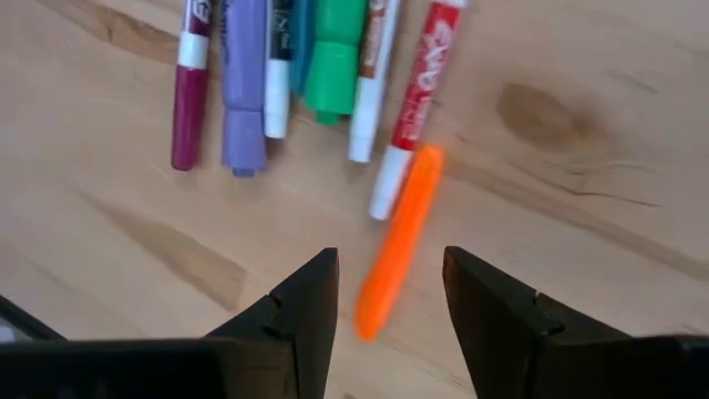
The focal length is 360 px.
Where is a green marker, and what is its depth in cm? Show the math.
Position in the image: (330, 88)
Edges: (313, 58), (358, 63)
Apparent span = sqrt((358 - 313)^2 + (63 - 58)^2) = 45 px
Real span: about 1.6 cm
Distance = focal length * real span / apparent span = 360 * 1.6 / 45 = 12.8 cm
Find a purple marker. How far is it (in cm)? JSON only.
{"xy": [242, 26], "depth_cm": 13.0}
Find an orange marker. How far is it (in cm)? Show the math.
Position in the image: (384, 280)
Edges: (385, 237), (415, 249)
Apparent span = sqrt((415 - 385)^2 + (249 - 237)^2) = 32 px
Real span: about 1.3 cm
Distance = focal length * real span / apparent span = 360 * 1.3 / 32 = 14.6 cm
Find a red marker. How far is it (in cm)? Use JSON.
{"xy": [447, 21], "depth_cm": 11.6}
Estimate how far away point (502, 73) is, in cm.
12.2
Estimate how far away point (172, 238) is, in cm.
19.5
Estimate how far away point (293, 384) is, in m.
0.06
